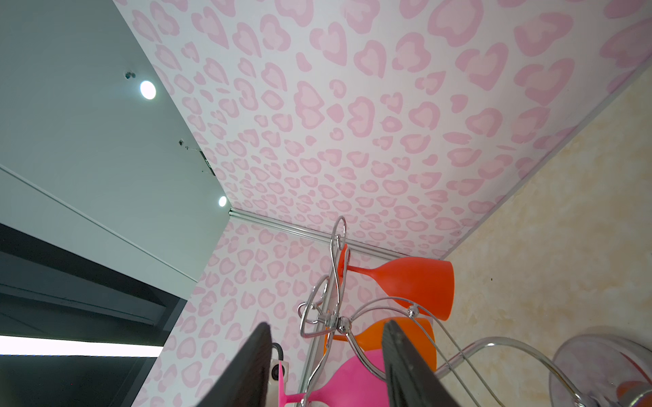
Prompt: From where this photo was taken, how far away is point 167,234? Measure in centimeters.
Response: Depth: 213.8 cm.

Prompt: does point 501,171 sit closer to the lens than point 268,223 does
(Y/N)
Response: Y.

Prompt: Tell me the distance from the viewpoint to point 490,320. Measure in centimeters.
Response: It's 49.4 cm away.

